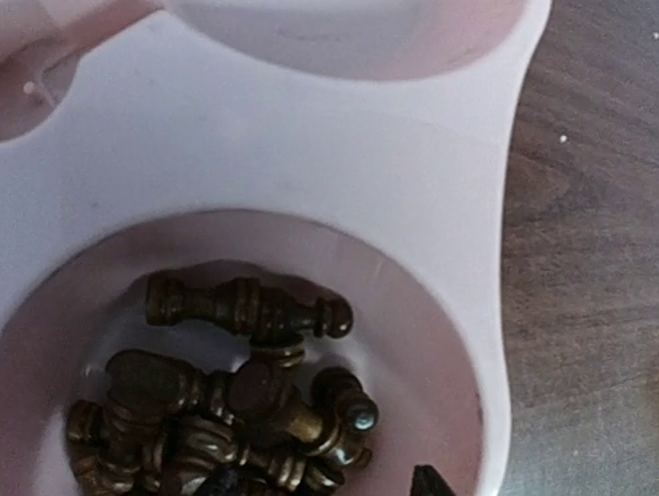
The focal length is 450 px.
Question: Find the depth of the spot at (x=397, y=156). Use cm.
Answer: 9.3 cm from the camera.

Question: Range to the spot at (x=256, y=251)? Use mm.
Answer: 106 mm.

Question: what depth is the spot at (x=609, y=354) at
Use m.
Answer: Maybe 0.180 m.

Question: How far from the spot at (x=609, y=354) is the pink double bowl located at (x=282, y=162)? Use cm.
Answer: My estimate is 18.1 cm.

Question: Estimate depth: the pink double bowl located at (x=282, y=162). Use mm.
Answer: I'd say 87 mm.

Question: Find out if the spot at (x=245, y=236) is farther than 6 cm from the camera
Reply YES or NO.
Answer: YES

